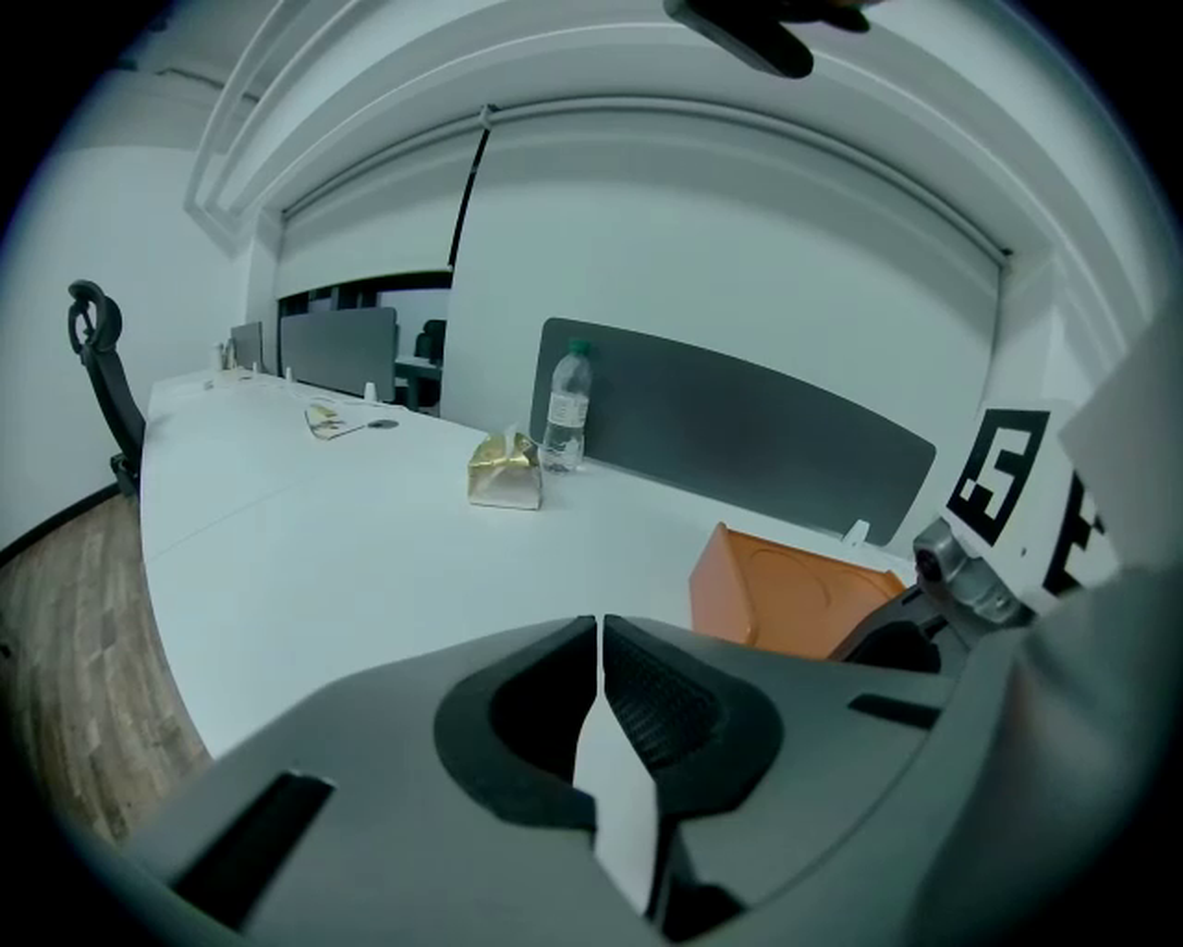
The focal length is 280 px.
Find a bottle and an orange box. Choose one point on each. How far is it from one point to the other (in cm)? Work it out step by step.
Bottle: pixel (573, 372), depth ≈ 40.7 cm
Orange box: pixel (758, 592), depth ≈ 19.4 cm
Difference in the image plane ≈ 29.8 cm
Depth difference = 40.7 − 19.4 = 21.3 cm
Distance = √(difference in the image plane² + depth difference²) = √(29.8² + 21.3²) = 36.6 cm
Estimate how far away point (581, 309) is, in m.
0.676
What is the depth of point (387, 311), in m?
0.516
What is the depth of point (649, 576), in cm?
29.2
